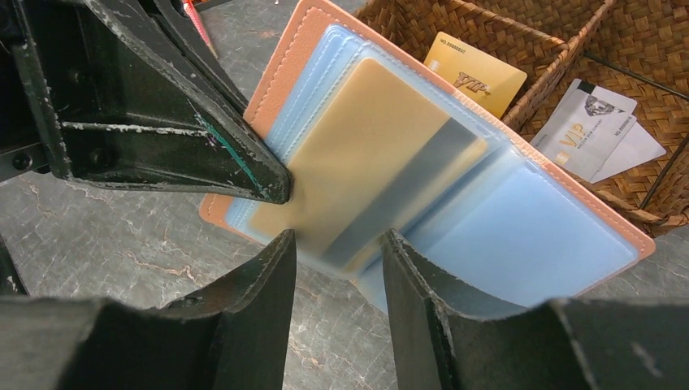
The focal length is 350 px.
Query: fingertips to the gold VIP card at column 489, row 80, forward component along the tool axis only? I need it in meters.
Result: Approx. 0.181 m.
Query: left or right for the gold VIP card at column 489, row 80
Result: From what I can see, right.
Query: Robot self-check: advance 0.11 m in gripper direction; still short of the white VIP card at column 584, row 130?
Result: yes
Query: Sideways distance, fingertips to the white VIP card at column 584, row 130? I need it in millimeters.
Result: Should be 207 mm right.
